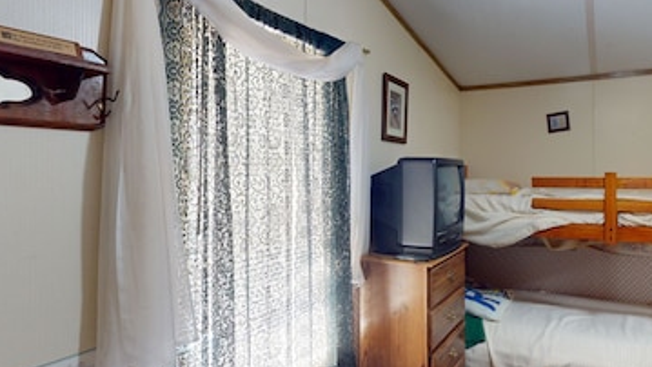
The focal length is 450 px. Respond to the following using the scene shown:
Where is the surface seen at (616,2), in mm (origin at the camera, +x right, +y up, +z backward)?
(1663, 1032, -2400)

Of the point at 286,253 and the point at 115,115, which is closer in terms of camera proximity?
the point at 115,115

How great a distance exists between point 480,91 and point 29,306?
11.6 feet

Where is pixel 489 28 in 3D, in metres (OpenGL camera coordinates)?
(1.10, 1.01, -2.92)

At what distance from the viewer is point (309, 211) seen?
193 cm

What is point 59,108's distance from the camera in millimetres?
1235

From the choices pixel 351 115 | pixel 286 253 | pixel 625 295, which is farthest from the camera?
pixel 625 295

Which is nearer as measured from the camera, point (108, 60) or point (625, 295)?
point (108, 60)

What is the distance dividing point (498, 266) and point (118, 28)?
10.1 ft

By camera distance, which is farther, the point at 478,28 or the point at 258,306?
the point at 478,28

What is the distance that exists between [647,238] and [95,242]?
8.27 feet

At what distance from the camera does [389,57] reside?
2.74 meters

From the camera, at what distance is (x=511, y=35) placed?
296 centimetres

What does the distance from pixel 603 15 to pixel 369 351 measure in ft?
7.82

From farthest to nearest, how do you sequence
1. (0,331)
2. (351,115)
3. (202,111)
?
(351,115) > (202,111) > (0,331)

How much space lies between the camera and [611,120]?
3.20 meters

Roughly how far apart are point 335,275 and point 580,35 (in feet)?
7.49

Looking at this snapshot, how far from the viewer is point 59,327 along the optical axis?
4.06 feet

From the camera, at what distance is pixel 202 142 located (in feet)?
4.97

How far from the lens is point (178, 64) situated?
1469mm

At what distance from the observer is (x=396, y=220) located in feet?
7.16

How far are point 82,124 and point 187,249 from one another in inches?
17.0

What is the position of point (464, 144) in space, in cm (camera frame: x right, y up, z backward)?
(127, 35, -391)
